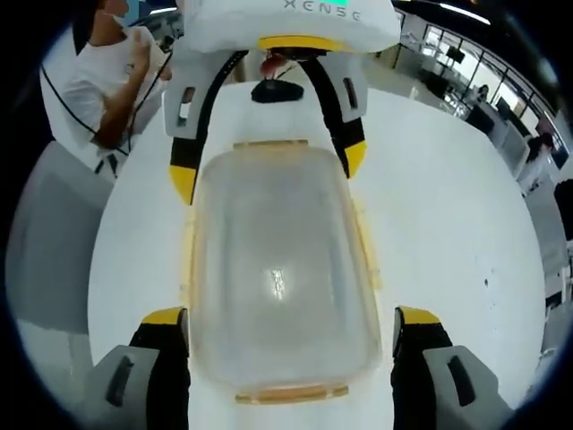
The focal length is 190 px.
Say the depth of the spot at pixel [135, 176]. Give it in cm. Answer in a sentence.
Looking through the camera, the spot at pixel [135, 176] is about 22.5 centimeters away.
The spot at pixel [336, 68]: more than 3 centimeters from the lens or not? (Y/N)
Y
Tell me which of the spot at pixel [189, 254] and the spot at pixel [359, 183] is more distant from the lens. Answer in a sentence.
When the spot at pixel [189, 254] and the spot at pixel [359, 183] are compared by camera distance, the farther is the spot at pixel [359, 183].
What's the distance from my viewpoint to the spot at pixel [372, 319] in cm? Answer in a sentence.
In camera coordinates, the spot at pixel [372, 319] has a depth of 15.3 centimeters.
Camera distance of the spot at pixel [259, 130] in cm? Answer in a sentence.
The camera sees the spot at pixel [259, 130] at a depth of 26.9 centimeters.
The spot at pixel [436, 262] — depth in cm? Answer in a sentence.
From the lens, the spot at pixel [436, 262] is about 18.2 centimeters away.
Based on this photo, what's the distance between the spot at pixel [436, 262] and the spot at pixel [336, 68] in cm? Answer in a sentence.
A string stretched from the spot at pixel [436, 262] to the spot at pixel [336, 68] would measure 23.3 centimeters.
